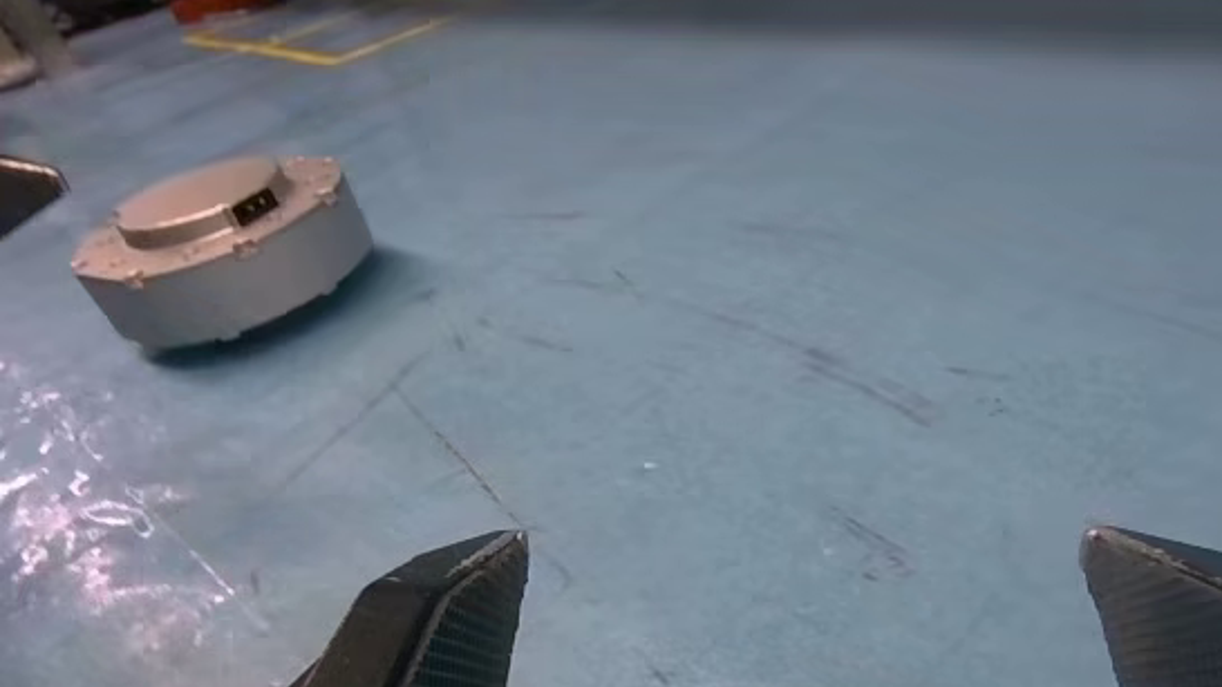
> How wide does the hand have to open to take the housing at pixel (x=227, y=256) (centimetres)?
Roughly 9.2 centimetres.
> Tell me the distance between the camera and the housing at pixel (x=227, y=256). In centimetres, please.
Roughly 28.0 centimetres.
